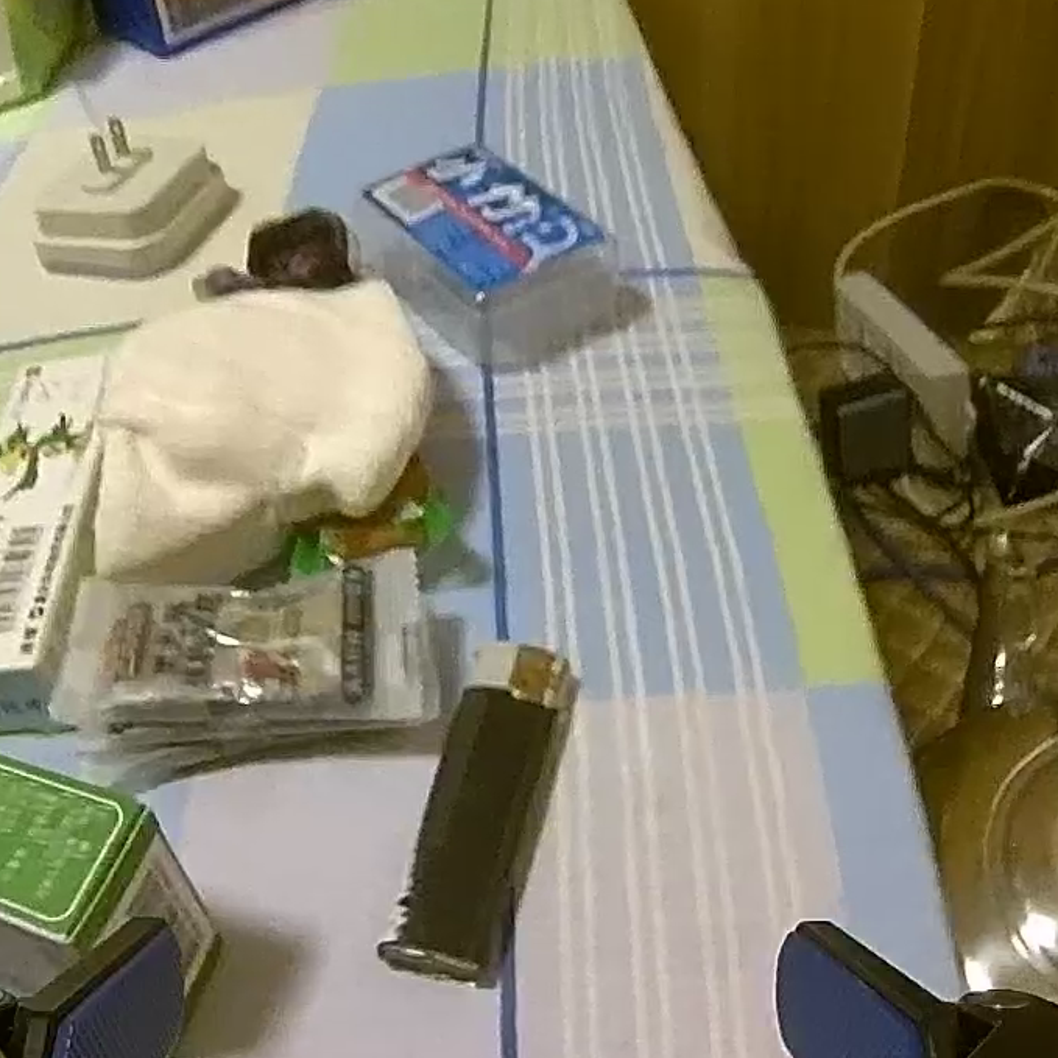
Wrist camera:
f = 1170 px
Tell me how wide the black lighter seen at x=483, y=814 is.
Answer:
2.7 centimetres.
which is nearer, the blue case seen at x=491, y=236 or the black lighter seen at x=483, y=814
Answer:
The black lighter.
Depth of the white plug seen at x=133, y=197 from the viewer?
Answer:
39.6 centimetres.
